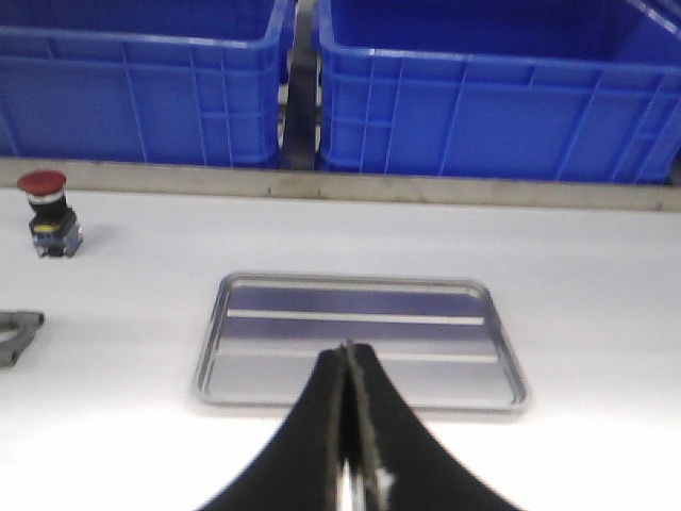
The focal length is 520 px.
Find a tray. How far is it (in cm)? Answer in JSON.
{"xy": [266, 367], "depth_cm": 38.6}
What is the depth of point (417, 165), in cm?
59.7
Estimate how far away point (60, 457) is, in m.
0.322
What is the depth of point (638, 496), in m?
0.324
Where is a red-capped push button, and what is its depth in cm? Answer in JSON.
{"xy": [48, 213], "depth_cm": 46.3}
